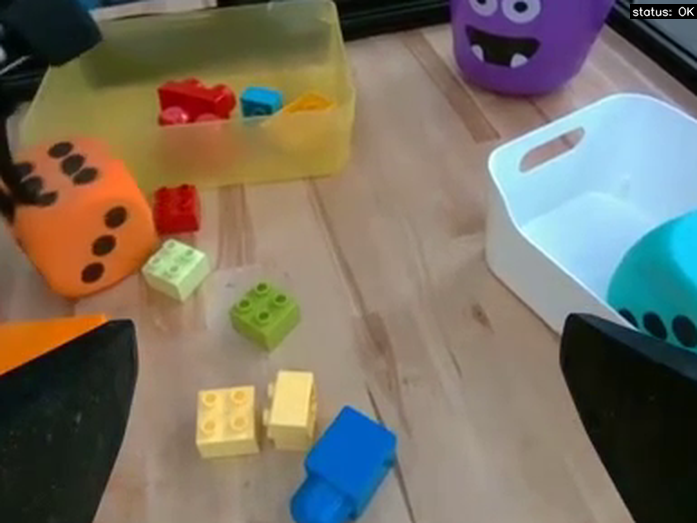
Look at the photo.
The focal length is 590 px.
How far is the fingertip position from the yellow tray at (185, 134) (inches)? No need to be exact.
roughly 14 inches
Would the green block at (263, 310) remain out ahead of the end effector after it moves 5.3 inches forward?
yes
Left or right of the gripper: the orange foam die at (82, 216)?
Should be left.
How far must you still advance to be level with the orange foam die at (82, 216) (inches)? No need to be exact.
10 inches forward.
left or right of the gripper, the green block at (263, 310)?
I'd say left.
